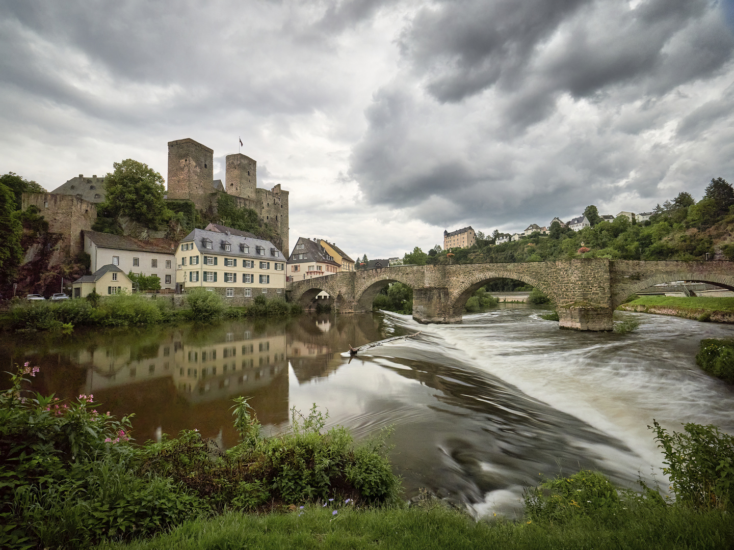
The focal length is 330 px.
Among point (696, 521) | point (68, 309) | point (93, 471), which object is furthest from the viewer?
point (68, 309)

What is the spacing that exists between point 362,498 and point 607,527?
2.13 meters

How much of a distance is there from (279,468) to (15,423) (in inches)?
90.0

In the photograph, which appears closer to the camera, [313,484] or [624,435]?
[313,484]

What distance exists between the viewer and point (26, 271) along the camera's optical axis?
26.6 m

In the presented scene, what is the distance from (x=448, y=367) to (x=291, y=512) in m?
8.75

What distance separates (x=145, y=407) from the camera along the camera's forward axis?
718cm

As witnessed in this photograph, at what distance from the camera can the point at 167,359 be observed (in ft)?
40.2

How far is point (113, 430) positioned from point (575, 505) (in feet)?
22.1

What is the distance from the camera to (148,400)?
25.2 ft

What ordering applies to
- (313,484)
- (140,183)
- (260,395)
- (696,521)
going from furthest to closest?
(140,183)
(260,395)
(313,484)
(696,521)

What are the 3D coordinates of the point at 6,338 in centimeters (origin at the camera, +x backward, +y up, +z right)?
(-1538, -297, -1674)

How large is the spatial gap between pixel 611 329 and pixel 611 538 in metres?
20.7

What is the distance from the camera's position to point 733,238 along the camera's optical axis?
31.5 metres

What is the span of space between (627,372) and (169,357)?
1599cm

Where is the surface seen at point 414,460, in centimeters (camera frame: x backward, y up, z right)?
(-465, -261, 67)

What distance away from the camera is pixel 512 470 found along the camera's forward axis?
4516 millimetres

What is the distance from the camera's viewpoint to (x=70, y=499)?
2.41 metres

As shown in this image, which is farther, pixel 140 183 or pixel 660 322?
pixel 140 183

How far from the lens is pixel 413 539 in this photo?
2.48 meters

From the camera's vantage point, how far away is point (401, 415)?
21.2ft

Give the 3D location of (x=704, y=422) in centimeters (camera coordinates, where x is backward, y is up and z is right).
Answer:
(-679, -304, 693)

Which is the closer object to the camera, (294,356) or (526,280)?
(294,356)
